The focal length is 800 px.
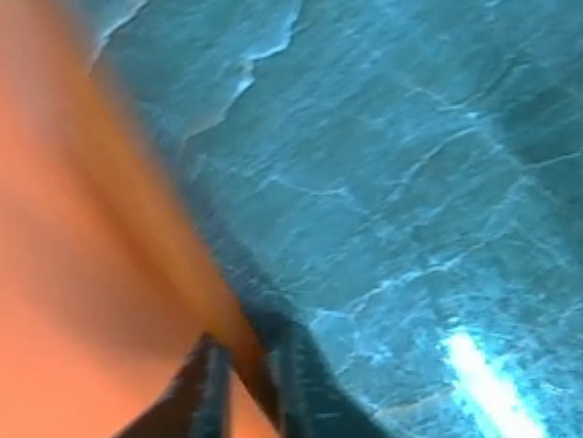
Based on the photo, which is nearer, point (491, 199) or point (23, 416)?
point (491, 199)

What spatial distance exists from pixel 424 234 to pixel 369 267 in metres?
0.011

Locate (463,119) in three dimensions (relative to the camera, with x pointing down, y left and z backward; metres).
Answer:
(-0.016, -0.027, -0.130)

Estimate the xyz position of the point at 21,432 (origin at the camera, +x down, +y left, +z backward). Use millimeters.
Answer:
(44, 56, -162)

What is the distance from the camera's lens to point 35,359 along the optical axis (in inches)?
5.98

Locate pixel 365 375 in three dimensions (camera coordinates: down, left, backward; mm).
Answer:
(31, -14, -157)

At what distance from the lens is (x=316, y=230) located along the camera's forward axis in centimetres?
14.0

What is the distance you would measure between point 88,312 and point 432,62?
0.075 meters

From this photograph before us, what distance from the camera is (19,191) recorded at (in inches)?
5.20

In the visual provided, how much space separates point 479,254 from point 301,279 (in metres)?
0.032

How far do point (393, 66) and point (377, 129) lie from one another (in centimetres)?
1.1

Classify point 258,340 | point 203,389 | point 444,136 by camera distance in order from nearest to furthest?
point 203,389
point 444,136
point 258,340

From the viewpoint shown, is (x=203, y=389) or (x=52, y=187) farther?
(x=52, y=187)

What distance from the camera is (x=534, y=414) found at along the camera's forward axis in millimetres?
164

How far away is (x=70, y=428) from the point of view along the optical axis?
16.2 cm

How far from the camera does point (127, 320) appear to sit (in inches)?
5.84

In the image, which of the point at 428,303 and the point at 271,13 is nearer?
the point at 271,13

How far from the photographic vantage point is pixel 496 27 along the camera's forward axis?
123mm

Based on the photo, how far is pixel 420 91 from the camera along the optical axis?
0.127 m

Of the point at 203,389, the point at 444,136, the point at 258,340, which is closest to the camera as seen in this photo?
the point at 203,389

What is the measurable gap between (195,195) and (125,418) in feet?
0.176

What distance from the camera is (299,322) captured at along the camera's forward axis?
150 millimetres
